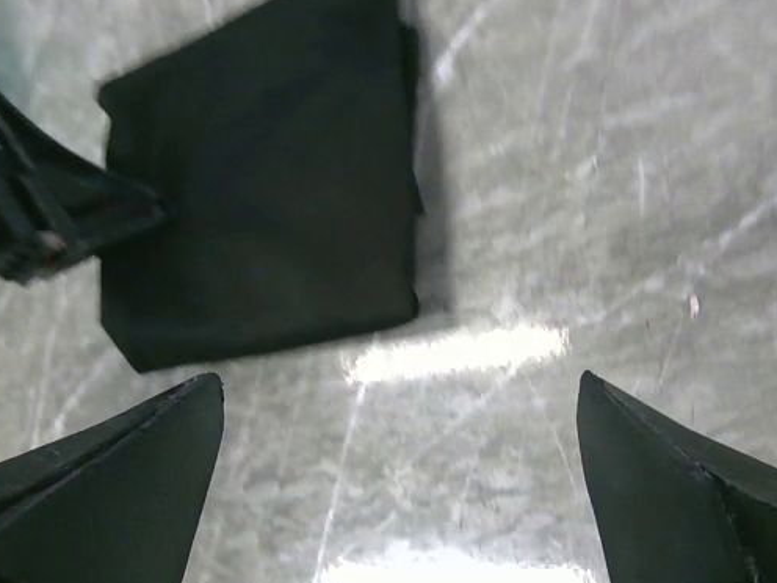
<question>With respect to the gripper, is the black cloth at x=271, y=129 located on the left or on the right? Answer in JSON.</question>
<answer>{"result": "left"}</answer>
